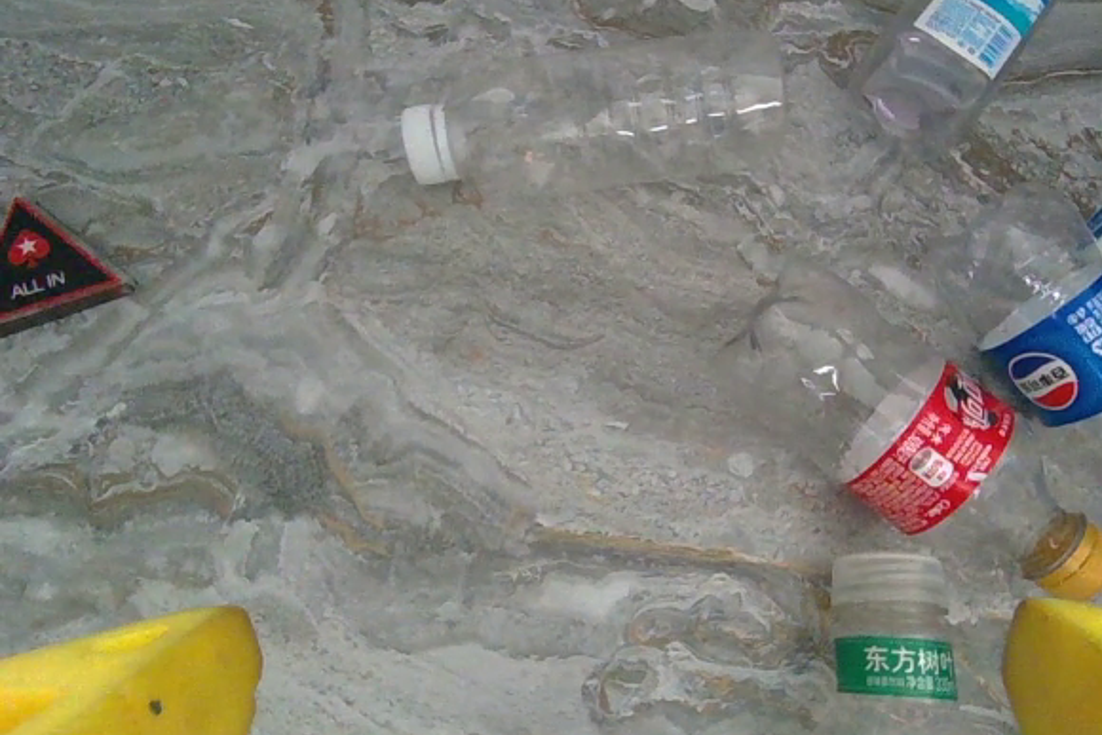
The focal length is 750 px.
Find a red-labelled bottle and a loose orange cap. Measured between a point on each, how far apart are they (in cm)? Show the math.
Red-labelled bottle: at (912, 439), depth ≈ 25.3 cm
Loose orange cap: at (1070, 555), depth ≈ 26.4 cm
Offset across the image ≈ 7.5 cm
Depth offset = 26.4 − 25.3 = 1.1 cm
Distance = √(offset across the image² + depth offset²) = √(7.5² + 1.1²) = 7.6 cm
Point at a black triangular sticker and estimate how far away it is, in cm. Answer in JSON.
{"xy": [46, 268], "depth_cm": 29.4}
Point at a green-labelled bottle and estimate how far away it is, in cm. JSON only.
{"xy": [895, 707], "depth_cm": 24.3}
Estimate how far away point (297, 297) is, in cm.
30.9
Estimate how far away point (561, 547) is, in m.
0.291
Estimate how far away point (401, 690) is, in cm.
27.1
